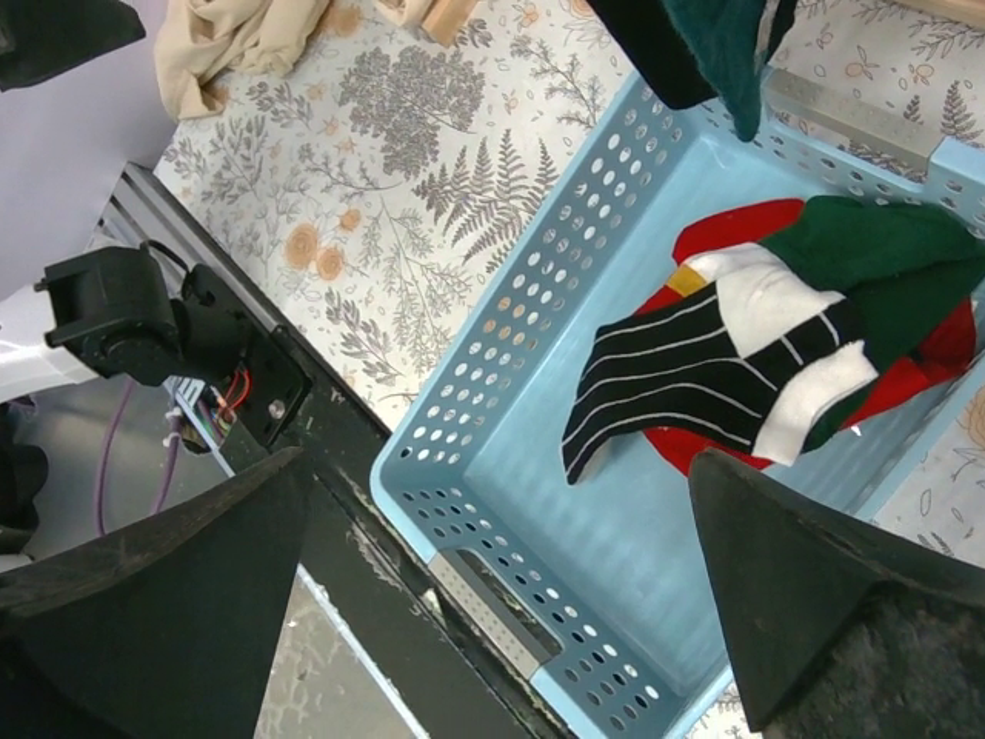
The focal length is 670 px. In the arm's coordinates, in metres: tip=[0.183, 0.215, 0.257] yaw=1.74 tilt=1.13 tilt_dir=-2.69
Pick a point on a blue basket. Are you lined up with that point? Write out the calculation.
Blue basket: pixel (587, 547)
Spot straight below the gripper: (739, 482)
Gap right in the picture ≈ -0.089 m
Gap up in the picture ≈ -0.036 m
Picture right, in the arm's axes = (cos(yaw), sin(yaw)) = (cos(1.74), sin(1.74)) = (-0.168, 0.986)
Picture up, in the arm's axes = (-sin(yaw), cos(yaw)) = (-0.986, -0.168)
Move = gap right × picture right + gap up × picture up = -0.089 × (-0.168, 0.986) + (-0.036) × (-0.986, -0.168) = (0.050, -0.082) m
Goal = tip + move = (0.183, 0.215) + (0.050, -0.082) = (0.233, 0.133) m
Distance to move = √(0.050² + (-0.082)²) = 0.096 m
Lined up (within 0.02 m)? 0.096 ≥ 0.02, so no
